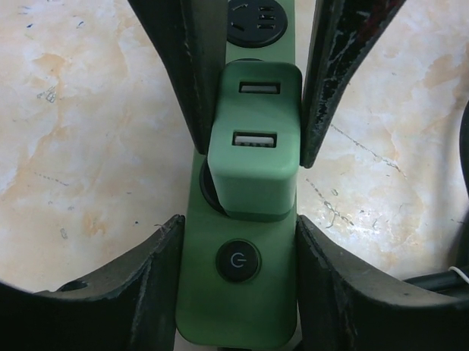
The round power button at (237,259) has a width of 1.6 cm.
In camera coordinates, the round power button at (237,259) has a depth of 12.2 cm.
